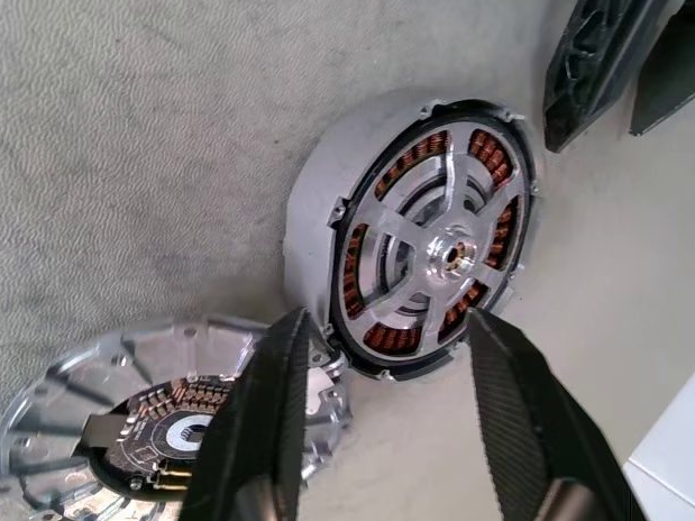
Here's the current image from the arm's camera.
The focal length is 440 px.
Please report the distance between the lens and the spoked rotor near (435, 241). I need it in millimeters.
about 134 millimeters
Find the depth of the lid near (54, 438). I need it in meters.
about 0.096 meters
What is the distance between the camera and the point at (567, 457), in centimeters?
about 6.4 centimeters
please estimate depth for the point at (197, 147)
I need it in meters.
about 0.106 meters
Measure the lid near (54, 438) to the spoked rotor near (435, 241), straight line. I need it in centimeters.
about 10.9 centimeters
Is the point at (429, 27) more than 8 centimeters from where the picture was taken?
yes
